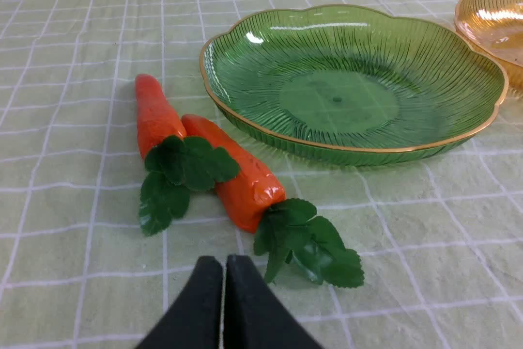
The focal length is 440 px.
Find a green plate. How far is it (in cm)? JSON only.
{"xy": [358, 86], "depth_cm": 41.5}
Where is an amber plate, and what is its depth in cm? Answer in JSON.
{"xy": [487, 18], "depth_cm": 46.7}
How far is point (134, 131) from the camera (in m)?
0.368
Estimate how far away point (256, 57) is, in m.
0.431
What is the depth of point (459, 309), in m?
0.241
